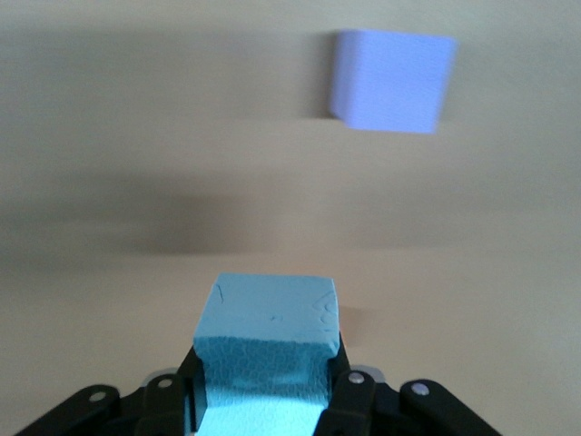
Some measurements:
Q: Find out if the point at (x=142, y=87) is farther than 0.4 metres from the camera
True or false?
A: False.
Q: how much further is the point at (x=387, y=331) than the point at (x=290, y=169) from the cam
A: 0.112 metres.
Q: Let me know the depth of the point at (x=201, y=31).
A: 0.251 metres.
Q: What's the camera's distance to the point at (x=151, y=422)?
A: 0.088 metres.
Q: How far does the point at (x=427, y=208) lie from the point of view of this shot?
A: 0.340 metres.
